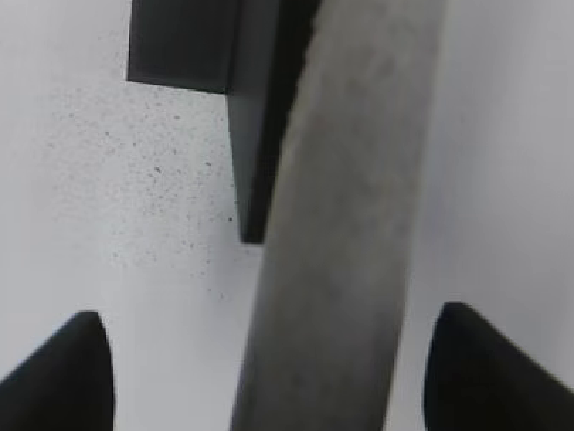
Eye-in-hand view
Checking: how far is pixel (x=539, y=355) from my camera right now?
roughly 260 mm
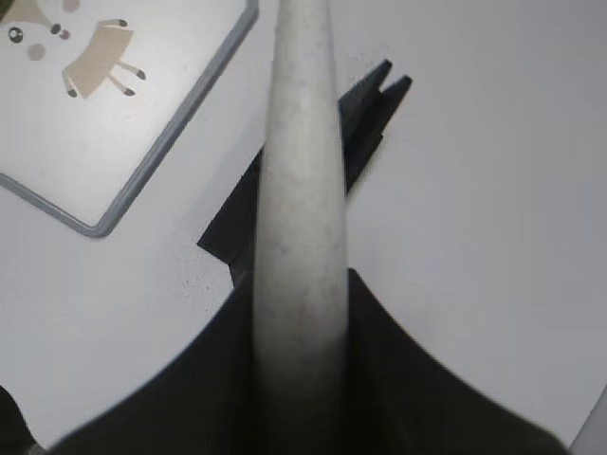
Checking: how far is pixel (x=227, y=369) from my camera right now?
roughly 75 mm
